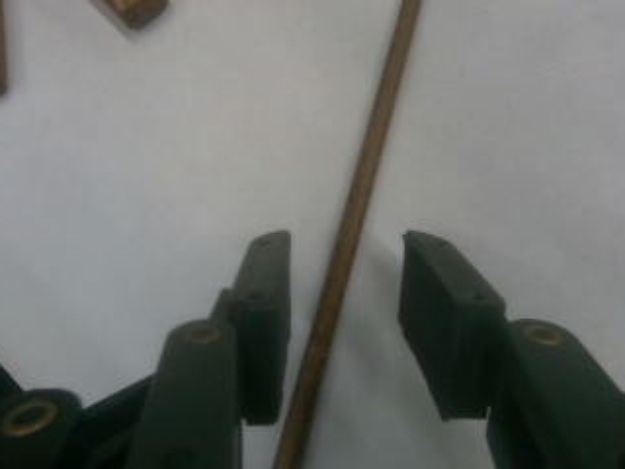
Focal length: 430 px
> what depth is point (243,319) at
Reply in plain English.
The estimated depth of point (243,319) from the camera is 7.0 centimetres.
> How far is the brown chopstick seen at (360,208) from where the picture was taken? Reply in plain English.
In this image, the depth of the brown chopstick seen at (360,208) is roughly 12.1 centimetres.
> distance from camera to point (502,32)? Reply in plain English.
Point (502,32) lies at roughly 12.6 centimetres from the camera.
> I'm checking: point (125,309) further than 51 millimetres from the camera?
yes
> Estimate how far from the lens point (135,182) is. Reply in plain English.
The camera sees point (135,182) at a depth of 12.5 centimetres.
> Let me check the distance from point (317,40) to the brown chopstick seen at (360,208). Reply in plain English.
Measured in 3D, the distance from point (317,40) to the brown chopstick seen at (360,208) is 5.3 centimetres.
